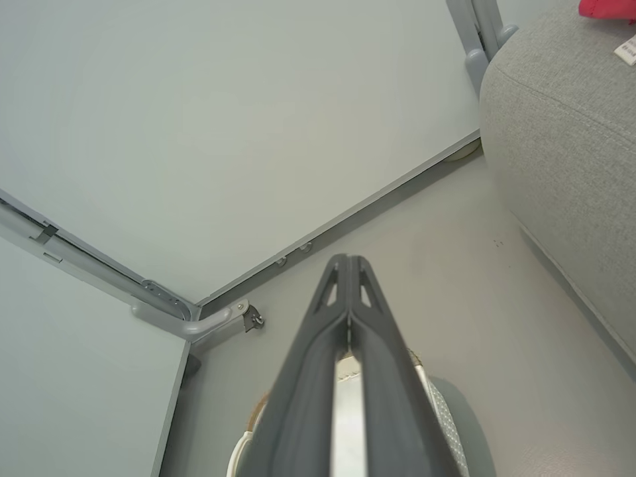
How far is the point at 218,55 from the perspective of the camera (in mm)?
626

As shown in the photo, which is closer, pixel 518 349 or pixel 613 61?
pixel 613 61

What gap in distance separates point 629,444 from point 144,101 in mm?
931

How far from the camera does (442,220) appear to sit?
73.4 centimetres

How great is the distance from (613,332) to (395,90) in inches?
22.13

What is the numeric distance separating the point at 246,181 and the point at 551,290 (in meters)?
0.654

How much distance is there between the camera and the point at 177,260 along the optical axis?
94.5cm

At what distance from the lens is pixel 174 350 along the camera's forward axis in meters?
0.901

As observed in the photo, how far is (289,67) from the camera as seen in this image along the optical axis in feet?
2.110

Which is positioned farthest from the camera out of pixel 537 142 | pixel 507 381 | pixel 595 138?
pixel 507 381

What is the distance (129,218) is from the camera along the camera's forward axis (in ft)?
2.781

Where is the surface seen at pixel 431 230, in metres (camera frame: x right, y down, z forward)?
(0.261, -0.020, 0.737)

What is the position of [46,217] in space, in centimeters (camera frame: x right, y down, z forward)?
(-67.3, -5.1, 83.2)

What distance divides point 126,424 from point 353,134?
2.633ft

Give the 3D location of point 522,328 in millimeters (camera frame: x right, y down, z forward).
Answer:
(321, 141, 481)

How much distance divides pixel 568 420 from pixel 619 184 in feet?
1.096

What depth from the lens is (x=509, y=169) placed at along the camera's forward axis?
375mm

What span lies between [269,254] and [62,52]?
59.2cm

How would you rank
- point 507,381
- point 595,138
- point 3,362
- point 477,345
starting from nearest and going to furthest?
point 595,138 → point 507,381 → point 477,345 → point 3,362

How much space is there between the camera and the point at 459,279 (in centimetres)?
61.0

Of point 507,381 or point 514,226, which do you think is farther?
point 514,226

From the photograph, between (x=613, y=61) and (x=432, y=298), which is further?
(x=432, y=298)

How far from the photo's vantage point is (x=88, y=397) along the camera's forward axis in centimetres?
66.0
